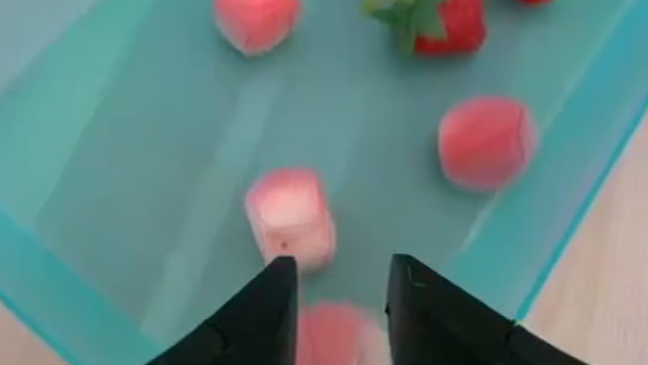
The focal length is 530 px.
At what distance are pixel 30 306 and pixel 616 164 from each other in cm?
21.5

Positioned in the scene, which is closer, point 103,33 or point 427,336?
point 427,336

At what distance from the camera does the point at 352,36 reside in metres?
0.212

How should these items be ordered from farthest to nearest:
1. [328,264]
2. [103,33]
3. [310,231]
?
[103,33], [328,264], [310,231]

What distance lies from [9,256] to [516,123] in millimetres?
175

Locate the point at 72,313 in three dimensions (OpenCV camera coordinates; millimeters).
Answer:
(-82, 43, 168)

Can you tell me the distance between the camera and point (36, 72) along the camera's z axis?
0.194 metres

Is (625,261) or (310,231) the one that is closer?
(310,231)

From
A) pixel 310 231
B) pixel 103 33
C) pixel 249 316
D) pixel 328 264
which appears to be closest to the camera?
pixel 249 316

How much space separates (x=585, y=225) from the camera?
7.72 inches

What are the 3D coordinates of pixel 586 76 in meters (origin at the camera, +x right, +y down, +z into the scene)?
(0.105, -0.043, 0.217)

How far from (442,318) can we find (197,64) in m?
0.157

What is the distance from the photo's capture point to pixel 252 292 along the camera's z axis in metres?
0.083

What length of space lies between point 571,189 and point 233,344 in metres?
0.170

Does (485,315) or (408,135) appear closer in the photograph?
(485,315)

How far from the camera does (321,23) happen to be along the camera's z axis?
213mm

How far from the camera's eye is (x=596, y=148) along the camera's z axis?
207mm

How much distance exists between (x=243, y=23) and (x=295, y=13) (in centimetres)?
2.1

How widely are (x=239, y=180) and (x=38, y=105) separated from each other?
0.081 m

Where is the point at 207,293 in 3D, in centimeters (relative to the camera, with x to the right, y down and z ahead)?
(-3.9, 3.7, 17.5)

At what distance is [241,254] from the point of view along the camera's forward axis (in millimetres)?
180

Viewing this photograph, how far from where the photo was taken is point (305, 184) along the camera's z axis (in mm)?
162

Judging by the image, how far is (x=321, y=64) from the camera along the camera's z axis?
0.680 feet
